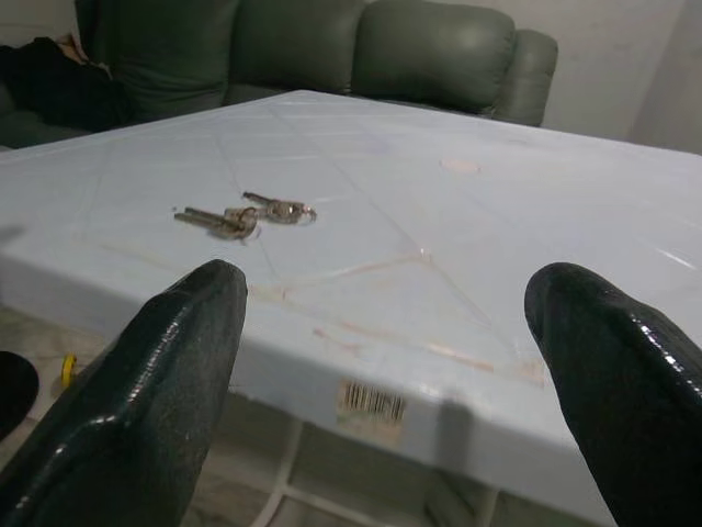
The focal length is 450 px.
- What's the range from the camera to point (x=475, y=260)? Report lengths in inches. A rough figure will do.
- It's 12 inches away.
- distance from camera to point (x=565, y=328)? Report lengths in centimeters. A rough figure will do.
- Estimated at 9 centimeters.
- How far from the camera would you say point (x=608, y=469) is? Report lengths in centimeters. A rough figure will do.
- I'd say 7 centimeters.
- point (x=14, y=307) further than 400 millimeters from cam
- No
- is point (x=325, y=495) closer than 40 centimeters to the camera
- No
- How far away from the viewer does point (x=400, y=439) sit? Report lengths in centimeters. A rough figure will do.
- Close to 20 centimeters.
